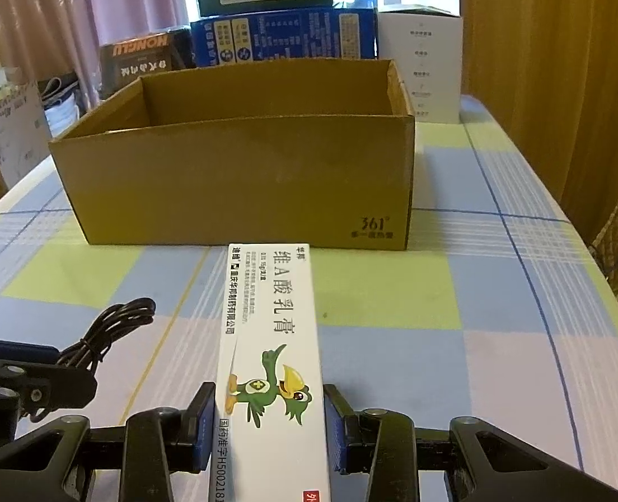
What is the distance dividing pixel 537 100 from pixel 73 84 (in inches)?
65.38

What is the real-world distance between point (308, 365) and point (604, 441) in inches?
8.85

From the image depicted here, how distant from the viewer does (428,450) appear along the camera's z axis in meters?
0.09

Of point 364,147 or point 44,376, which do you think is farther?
point 364,147

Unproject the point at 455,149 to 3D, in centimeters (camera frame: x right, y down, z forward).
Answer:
(20.8, -14.5, 55.8)

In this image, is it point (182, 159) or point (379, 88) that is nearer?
point (182, 159)

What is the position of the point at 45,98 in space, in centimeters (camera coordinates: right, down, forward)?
(-100.7, -63.5, 134.6)

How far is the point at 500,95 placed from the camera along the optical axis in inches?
30.31

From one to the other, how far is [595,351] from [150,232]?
16.32 inches

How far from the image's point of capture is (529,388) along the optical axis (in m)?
0.25

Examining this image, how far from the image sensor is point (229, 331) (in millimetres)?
147

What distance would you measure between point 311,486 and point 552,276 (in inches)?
12.91

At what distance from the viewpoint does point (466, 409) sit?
24.1 cm

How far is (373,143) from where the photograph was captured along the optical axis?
1.062ft

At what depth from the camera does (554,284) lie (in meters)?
0.33

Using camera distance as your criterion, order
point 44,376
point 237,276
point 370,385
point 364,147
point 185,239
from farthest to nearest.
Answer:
1. point 185,239
2. point 364,147
3. point 370,385
4. point 237,276
5. point 44,376

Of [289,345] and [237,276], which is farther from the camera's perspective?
[237,276]

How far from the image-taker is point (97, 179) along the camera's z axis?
1.198ft

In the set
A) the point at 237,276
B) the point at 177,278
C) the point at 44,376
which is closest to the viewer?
the point at 44,376

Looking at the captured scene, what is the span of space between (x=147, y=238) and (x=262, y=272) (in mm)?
274

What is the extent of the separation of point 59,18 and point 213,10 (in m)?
1.41

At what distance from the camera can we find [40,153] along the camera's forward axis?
1288 millimetres

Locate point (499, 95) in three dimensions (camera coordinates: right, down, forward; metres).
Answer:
(0.397, -0.327, 0.770)
